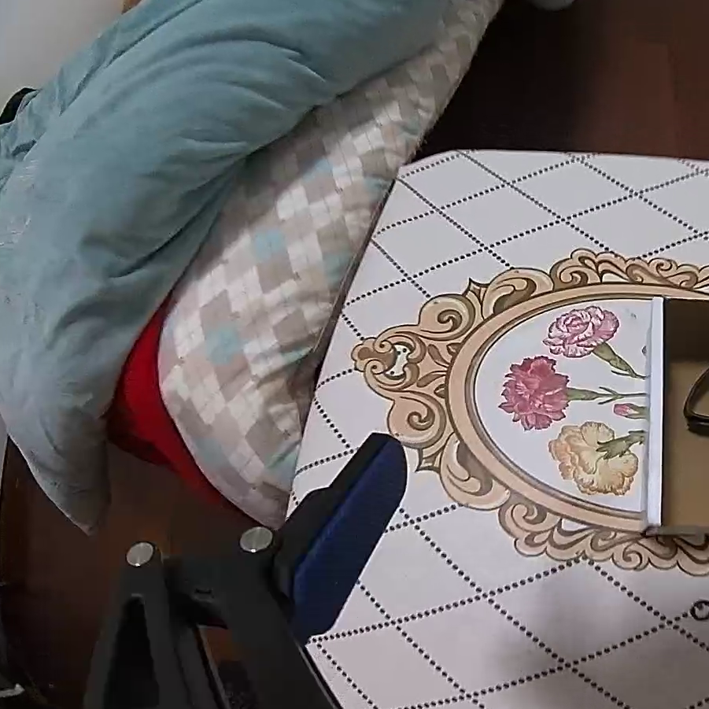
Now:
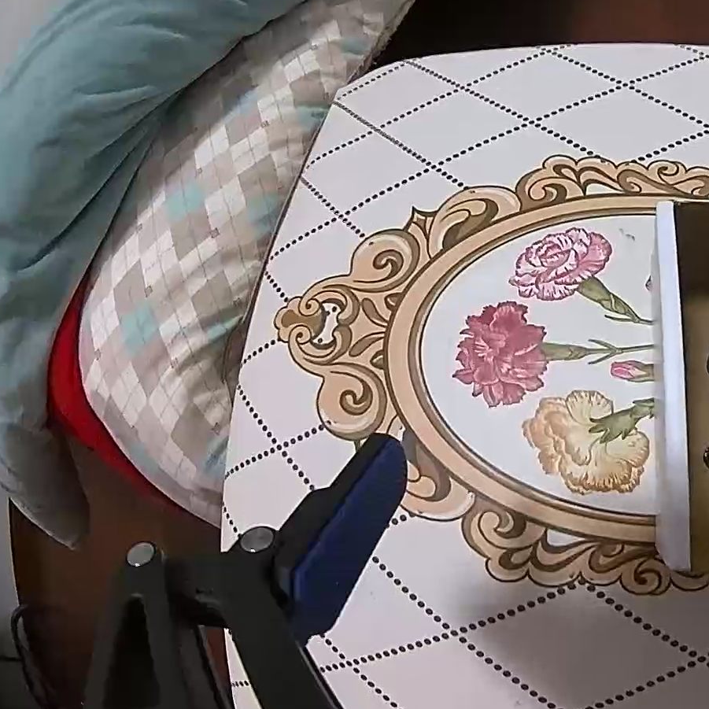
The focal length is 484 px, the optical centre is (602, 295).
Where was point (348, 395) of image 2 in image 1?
[414, 415]
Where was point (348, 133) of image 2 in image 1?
[413, 209]
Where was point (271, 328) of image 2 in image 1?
[348, 359]
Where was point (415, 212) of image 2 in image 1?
[471, 282]
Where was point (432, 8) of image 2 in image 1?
hidden
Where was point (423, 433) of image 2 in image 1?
[474, 446]
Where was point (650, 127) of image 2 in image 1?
[652, 230]
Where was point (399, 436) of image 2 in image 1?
[453, 447]
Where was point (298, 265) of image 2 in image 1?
[373, 313]
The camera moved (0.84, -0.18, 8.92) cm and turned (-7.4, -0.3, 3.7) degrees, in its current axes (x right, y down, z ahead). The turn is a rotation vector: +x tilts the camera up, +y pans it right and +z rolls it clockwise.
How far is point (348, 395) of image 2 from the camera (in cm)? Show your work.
Same point in image 1: (414, 415)
Lens distortion: too large to triangulate
Depth ≈ 20.9 cm
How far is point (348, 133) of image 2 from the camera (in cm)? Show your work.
Same point in image 1: (413, 209)
Lens distortion: too large to triangulate
Depth ≈ 27.8 cm
